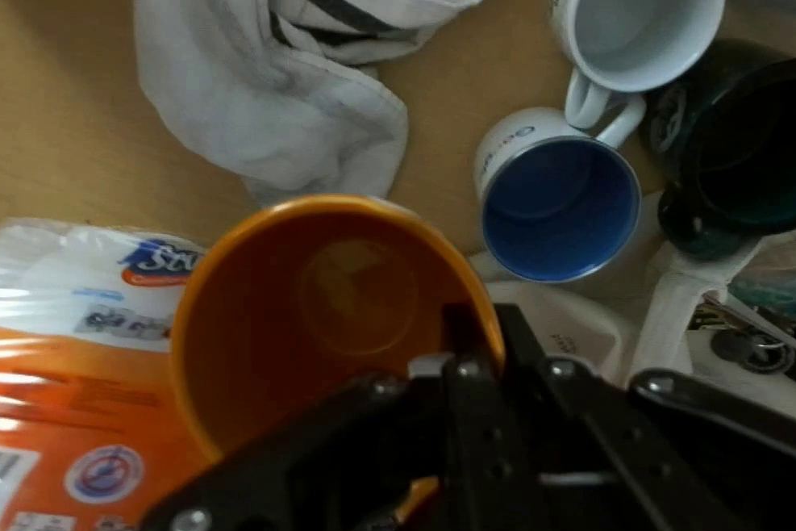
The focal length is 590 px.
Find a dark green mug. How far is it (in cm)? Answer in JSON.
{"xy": [763, 124], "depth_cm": 39.4}
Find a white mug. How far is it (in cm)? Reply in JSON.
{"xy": [634, 31], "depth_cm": 37.5}
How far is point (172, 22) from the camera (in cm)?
34.6
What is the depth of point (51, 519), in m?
0.262
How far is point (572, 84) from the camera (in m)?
0.362
